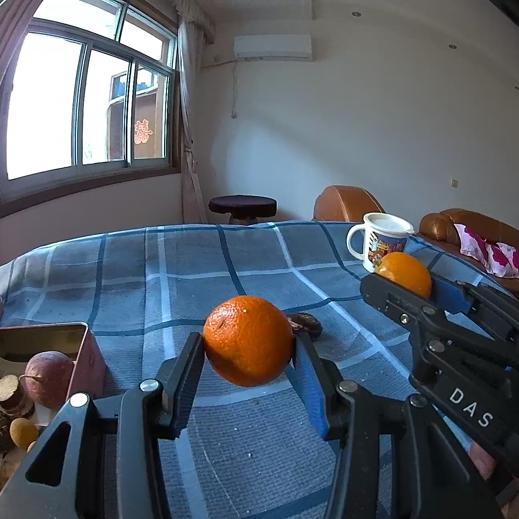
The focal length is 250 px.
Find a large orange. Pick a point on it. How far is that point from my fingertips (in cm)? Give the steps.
Where the fingertips would meet: at (245, 339), depth ≈ 13.1 cm
Large orange: at (249, 345), depth ≈ 10.5 cm
Forward = object depth - fingertip depth = 10.5 - 13.1 = -2.6 cm
Right of the fingertips ≈ 0.2 cm
Down from the fingertips ≈ -0.4 cm
Total distance = √(forward² + right² + down²) = √((-2.6)² + 0.2² + (-0.4)²) = 2.6 cm
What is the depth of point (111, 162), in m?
1.389
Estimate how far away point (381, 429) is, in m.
0.061
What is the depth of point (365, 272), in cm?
41.9
